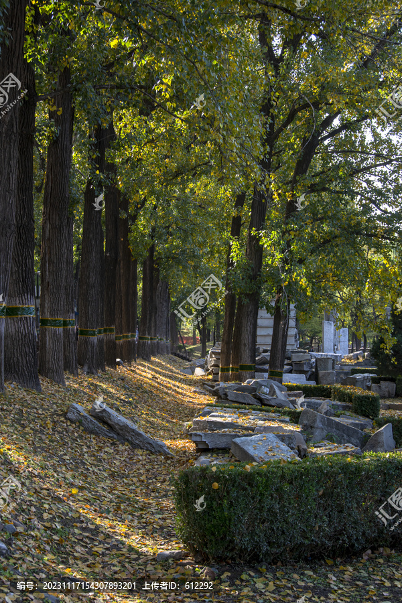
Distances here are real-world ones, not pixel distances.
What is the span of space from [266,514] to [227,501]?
17.0 inches

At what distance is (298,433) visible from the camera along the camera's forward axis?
768cm

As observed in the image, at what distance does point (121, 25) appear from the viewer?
834 centimetres

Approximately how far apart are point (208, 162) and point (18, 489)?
47.3 feet

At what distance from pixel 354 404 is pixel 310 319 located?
3.39m

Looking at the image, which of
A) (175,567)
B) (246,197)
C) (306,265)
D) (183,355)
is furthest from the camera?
(183,355)

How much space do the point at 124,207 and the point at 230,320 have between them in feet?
19.6

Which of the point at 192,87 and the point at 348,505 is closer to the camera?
the point at 348,505

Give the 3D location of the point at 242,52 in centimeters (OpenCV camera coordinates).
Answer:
(70, -415, 826)

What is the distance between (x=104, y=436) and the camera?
8734mm

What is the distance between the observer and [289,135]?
15.3m

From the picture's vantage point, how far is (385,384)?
1964 centimetres

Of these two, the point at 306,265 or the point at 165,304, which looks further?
the point at 165,304

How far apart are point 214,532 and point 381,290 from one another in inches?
463

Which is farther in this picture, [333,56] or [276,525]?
[333,56]

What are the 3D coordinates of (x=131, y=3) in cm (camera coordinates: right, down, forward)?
(-102, -438, 727)

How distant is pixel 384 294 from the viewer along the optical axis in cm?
1478

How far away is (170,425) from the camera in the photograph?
12062mm

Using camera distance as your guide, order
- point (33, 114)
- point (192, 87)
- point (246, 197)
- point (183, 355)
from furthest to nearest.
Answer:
point (183, 355)
point (246, 197)
point (33, 114)
point (192, 87)

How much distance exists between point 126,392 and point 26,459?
24.4 feet

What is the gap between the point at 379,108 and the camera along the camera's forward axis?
1241cm

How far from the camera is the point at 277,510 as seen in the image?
4.86 metres

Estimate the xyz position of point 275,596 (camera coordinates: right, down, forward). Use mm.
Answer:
(631, 2493, 4184)
